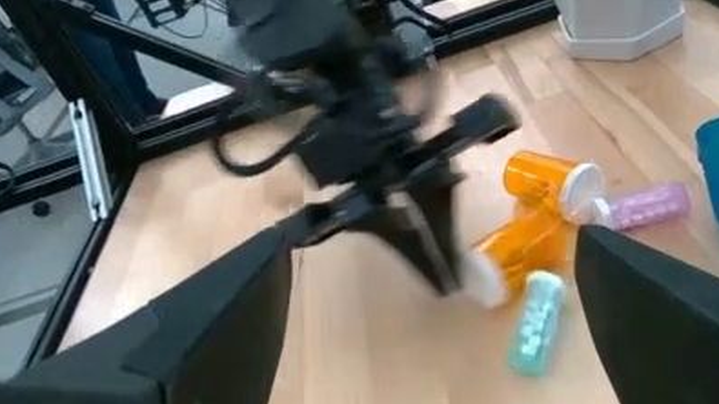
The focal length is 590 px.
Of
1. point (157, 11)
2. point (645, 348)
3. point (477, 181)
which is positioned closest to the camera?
point (645, 348)

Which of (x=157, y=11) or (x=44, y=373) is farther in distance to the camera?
(x=157, y=11)

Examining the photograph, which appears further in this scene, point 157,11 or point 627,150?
point 157,11

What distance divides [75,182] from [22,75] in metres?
2.43

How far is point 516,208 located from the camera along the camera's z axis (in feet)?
1.39

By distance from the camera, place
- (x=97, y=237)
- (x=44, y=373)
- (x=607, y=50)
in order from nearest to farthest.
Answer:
1. (x=44, y=373)
2. (x=607, y=50)
3. (x=97, y=237)

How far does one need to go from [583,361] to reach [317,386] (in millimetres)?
175

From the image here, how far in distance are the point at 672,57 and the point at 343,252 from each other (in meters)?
0.39

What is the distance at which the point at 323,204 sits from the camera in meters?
0.42

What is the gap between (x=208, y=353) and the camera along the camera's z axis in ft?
0.22

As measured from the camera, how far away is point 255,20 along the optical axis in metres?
0.35

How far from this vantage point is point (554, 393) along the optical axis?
345 millimetres

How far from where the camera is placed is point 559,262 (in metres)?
0.40

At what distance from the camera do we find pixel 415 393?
37.8 cm

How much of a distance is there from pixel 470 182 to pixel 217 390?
47.1 centimetres

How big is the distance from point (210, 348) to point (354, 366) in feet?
1.17

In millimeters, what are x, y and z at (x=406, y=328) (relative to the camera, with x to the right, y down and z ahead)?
(34, 89, 422)

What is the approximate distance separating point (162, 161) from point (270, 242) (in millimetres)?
731

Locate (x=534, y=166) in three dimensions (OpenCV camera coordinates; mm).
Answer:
(124, -25, 405)

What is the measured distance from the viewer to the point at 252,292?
0.08 m

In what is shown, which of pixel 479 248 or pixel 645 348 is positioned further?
pixel 479 248

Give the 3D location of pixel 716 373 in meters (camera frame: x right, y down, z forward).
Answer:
(0.043, 0.021, 0.070)

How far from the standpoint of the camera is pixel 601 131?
515 mm
